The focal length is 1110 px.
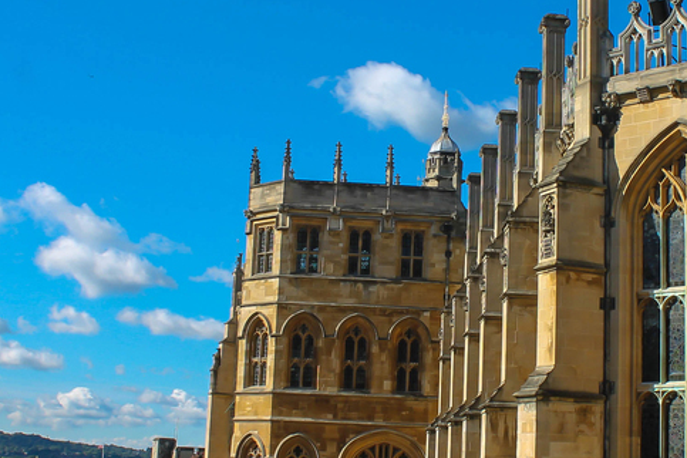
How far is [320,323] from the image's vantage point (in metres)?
38.0

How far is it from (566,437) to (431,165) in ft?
131

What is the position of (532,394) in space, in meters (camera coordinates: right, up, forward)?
(3.27, -2.87, 18.91)

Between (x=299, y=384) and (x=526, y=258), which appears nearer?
(x=526, y=258)

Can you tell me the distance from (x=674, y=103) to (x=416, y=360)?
20.7 meters

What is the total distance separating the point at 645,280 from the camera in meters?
19.4

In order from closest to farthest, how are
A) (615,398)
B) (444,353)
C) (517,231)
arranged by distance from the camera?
(615,398)
(517,231)
(444,353)

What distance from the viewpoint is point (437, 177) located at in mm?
50031

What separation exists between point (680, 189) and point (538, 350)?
12.5 ft

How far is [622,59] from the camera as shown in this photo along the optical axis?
2025 cm

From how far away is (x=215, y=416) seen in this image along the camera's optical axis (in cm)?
4199

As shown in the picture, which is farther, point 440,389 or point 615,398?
point 440,389

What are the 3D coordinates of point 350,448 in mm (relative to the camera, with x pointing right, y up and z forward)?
(252, -7388, 37218)

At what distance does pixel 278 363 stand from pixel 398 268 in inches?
211

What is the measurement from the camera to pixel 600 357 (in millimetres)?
19156

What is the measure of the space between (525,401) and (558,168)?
4.19m

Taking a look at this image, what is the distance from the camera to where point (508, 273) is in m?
22.9

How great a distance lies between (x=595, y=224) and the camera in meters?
19.6

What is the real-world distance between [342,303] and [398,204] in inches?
162

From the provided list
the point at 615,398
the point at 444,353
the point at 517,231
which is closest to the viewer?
the point at 615,398

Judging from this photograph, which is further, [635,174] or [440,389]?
[440,389]

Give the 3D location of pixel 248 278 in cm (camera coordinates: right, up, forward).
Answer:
(-332, -174, 3948)

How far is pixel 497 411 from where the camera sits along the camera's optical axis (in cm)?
2329
